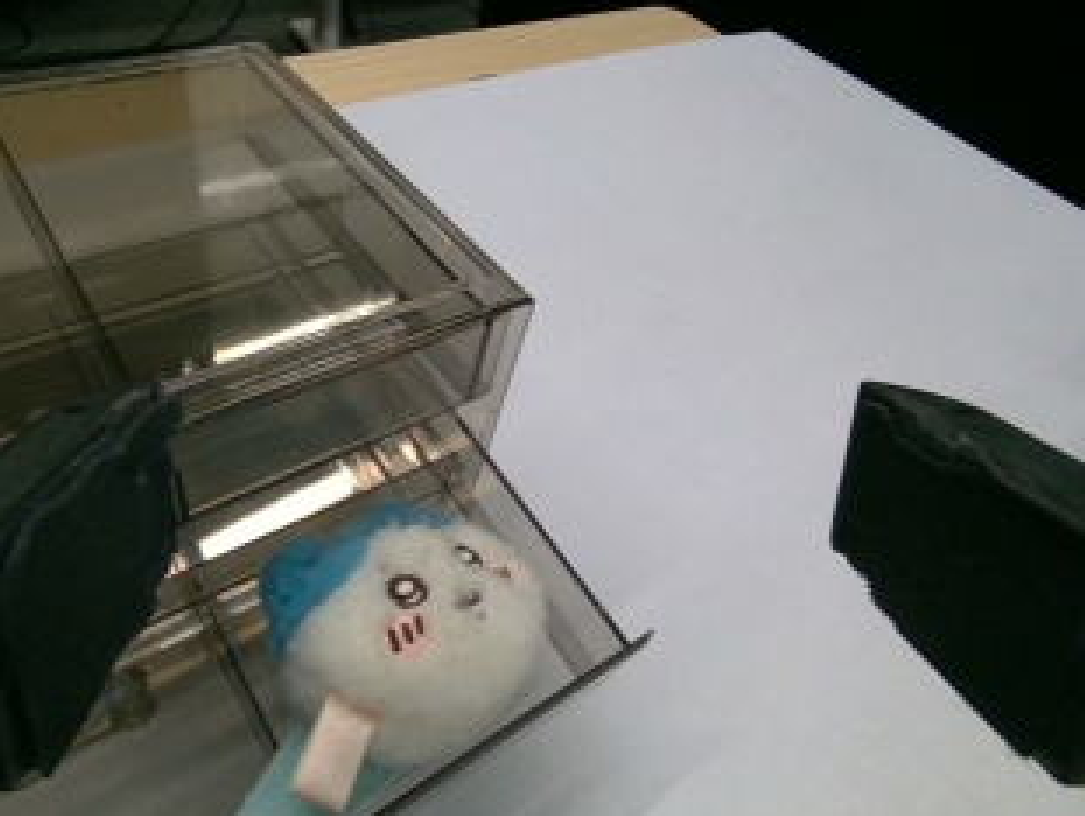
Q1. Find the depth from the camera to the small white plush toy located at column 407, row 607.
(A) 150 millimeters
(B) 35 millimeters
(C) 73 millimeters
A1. (A) 150 millimeters

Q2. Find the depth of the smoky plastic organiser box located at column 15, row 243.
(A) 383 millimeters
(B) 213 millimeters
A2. (B) 213 millimeters

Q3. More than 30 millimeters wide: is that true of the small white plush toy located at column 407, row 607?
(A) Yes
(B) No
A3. (A) Yes

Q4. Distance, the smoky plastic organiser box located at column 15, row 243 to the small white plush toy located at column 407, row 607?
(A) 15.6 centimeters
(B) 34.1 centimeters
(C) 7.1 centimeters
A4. (A) 15.6 centimeters

